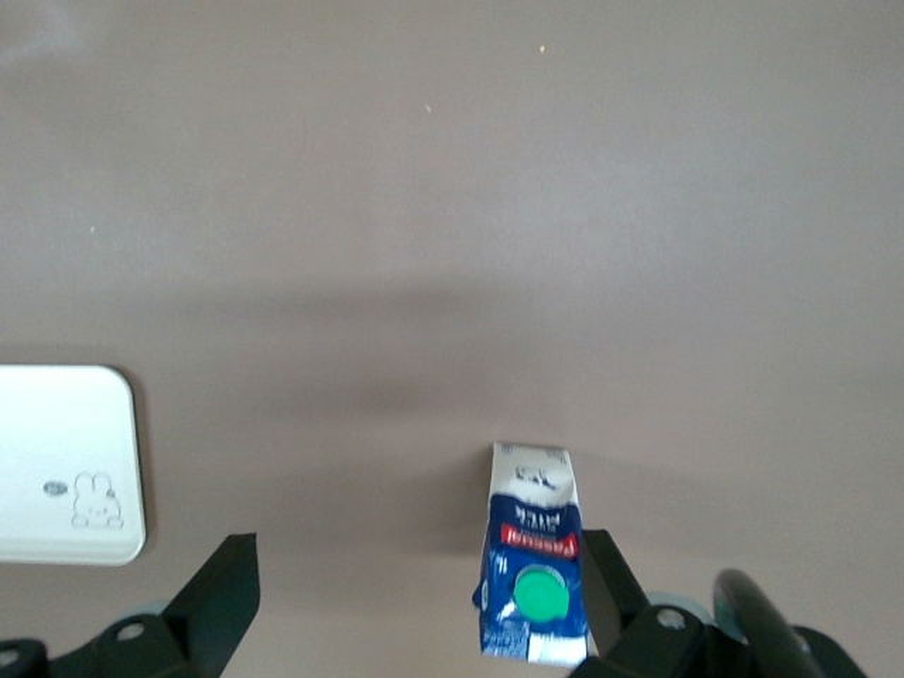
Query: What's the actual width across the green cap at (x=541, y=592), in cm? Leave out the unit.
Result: 3.6
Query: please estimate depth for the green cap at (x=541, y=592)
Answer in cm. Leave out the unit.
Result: 36.7
